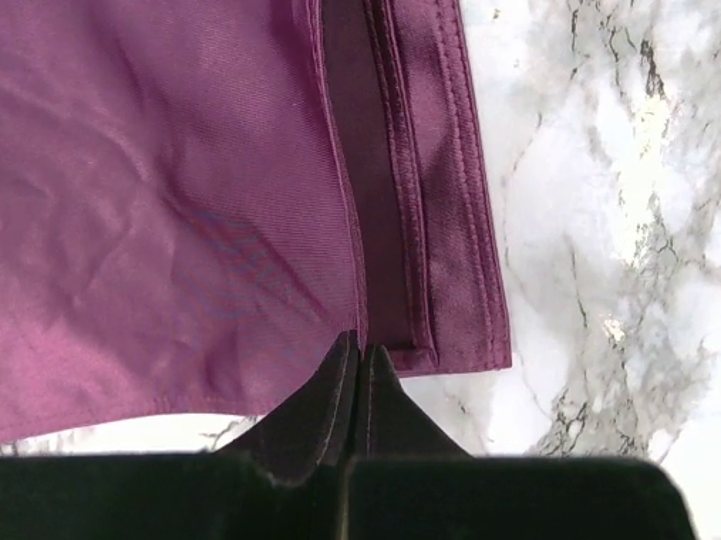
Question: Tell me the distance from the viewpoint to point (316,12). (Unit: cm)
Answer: It's roughly 15.7 cm from the lens.

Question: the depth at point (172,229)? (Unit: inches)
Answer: Maybe 7.5 in.

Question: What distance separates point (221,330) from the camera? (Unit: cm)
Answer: 19.8 cm.

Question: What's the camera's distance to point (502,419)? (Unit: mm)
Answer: About 193 mm.

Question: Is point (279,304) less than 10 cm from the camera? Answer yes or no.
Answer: no

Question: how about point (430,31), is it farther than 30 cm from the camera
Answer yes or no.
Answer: no

